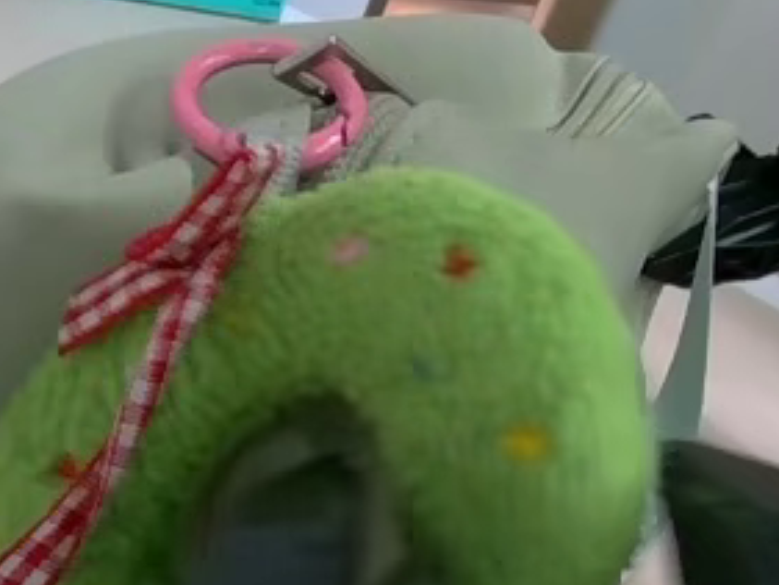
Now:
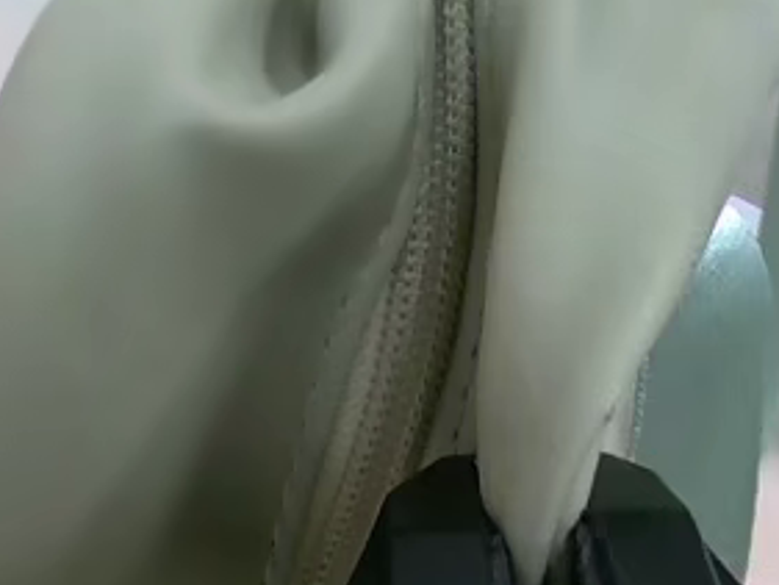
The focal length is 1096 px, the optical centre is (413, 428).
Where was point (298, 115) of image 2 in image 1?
moved
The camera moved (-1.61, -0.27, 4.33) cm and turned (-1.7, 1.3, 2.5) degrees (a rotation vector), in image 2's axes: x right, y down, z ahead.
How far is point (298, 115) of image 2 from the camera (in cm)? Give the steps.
Same point in image 1: it moved, so can't triangulate
Depth ≈ 8.7 cm
